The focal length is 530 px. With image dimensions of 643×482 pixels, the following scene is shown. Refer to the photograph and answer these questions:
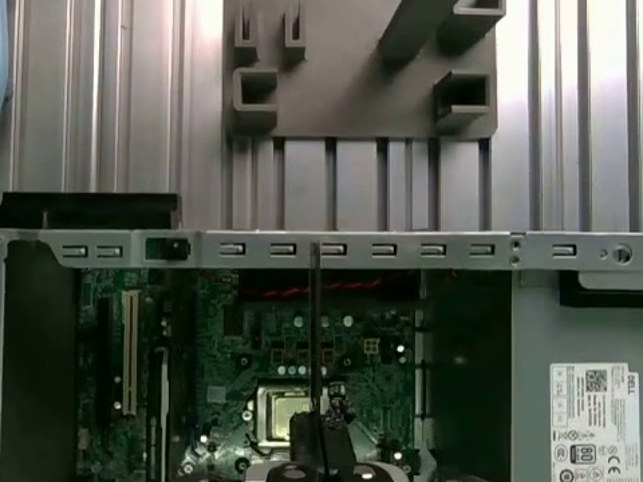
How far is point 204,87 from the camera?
15.63 inches

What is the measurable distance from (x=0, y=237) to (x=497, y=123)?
349 mm

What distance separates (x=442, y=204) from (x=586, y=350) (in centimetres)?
17.7

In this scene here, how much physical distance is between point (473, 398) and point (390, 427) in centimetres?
10.8

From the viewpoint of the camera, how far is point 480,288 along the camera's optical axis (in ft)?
0.967

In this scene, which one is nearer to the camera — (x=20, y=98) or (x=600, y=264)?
(x=600, y=264)

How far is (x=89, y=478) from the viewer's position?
0.371 meters

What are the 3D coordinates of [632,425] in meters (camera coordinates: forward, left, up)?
(0.260, -0.146, -0.086)

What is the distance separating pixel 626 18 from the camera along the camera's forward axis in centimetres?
42.9

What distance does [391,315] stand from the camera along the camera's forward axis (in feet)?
1.293

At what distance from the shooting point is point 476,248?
0.787ft

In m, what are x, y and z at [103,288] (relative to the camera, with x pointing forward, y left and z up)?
(0.374, 0.157, -0.034)

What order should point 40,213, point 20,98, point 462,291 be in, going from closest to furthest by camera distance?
point 40,213
point 462,291
point 20,98

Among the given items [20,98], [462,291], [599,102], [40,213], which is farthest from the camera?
[599,102]

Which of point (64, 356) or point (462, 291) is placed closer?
point (462, 291)

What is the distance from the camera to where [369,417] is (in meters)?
0.392

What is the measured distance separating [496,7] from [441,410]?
28.1 cm

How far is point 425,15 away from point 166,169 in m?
0.211

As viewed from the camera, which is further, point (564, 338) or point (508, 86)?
point (508, 86)

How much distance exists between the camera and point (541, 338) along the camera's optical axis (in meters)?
0.257

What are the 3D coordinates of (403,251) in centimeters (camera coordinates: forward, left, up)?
(23.6, -3.6, -0.4)

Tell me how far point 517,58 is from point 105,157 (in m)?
0.328

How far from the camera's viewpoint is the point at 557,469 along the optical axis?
10.13 inches
